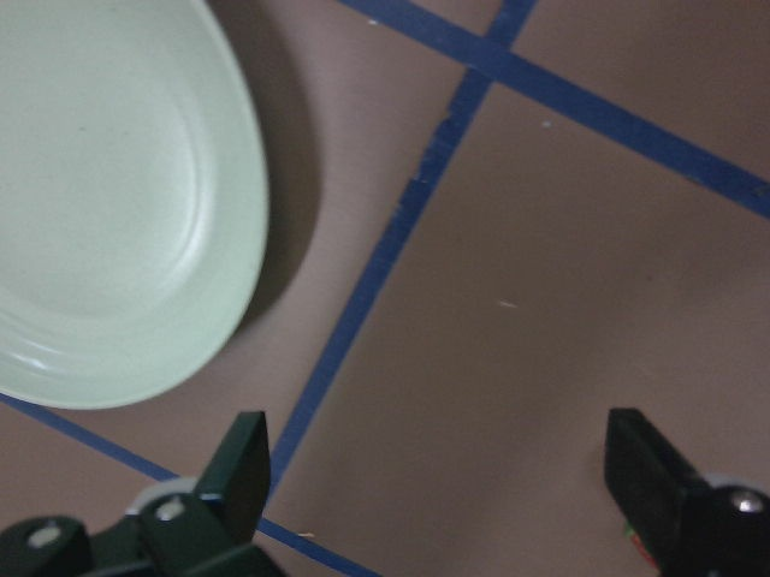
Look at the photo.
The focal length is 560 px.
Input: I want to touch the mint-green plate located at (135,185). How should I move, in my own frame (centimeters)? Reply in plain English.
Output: Relative to the jaws and in their own frame, the mint-green plate is 10.9 cm left, 6.5 cm up and 6.2 cm forward.
